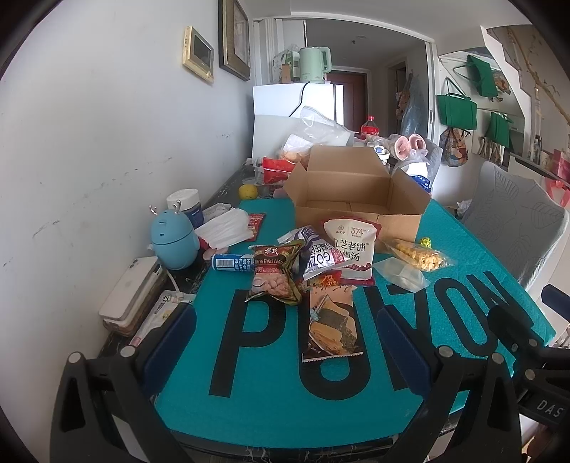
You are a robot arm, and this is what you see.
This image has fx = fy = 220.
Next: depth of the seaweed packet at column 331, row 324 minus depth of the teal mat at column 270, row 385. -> 42mm.
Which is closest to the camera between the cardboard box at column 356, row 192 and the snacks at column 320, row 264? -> The snacks.
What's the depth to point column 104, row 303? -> 255mm.
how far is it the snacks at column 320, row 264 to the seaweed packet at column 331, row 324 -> 81mm.
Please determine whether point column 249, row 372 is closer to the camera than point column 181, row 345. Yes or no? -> No.
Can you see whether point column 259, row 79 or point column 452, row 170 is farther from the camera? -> Point column 452, row 170.
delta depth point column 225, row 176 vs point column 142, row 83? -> 598mm.
